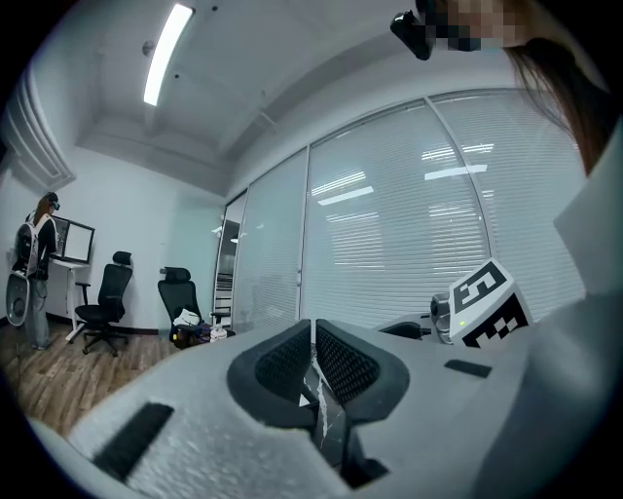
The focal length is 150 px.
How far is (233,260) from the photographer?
2603 millimetres

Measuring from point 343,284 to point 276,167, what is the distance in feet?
4.980

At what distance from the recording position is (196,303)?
141.3 cm

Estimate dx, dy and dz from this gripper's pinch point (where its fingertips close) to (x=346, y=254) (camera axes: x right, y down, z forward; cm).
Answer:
(20.3, -0.9, 77.9)

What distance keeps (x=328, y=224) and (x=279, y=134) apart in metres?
1.832

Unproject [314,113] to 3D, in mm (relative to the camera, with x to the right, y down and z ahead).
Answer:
(39, -1648, 1433)

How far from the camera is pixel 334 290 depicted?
88.5 centimetres

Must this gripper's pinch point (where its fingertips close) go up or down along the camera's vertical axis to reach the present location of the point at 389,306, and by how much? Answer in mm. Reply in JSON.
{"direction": "down", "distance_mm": 252}

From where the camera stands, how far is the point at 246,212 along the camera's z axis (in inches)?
71.68

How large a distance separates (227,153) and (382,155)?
3.176 metres

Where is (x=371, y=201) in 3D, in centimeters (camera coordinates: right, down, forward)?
(36.9, -28.9, 85.3)

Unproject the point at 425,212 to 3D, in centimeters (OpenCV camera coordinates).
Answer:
(60.5, -18.5, 65.5)

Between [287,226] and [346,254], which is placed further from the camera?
[287,226]

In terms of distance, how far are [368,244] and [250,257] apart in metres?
1.238

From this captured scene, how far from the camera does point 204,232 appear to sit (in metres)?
2.277

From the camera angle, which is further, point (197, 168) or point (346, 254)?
point (197, 168)

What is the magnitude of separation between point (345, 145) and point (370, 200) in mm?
591

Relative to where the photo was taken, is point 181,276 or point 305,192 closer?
point 305,192

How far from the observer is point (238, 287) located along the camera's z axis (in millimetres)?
1592

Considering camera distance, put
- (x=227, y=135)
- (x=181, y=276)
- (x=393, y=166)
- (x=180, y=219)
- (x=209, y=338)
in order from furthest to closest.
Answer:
(x=227, y=135) → (x=180, y=219) → (x=181, y=276) → (x=209, y=338) → (x=393, y=166)

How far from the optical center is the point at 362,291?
783mm

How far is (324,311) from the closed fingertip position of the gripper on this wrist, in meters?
0.864

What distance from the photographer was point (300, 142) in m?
1.443

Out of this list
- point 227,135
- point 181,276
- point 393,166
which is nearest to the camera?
point 393,166

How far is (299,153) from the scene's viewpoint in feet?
4.563

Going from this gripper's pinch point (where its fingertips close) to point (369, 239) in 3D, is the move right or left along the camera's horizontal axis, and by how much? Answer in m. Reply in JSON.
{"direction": "right", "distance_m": 0.327}

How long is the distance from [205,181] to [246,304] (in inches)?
96.00
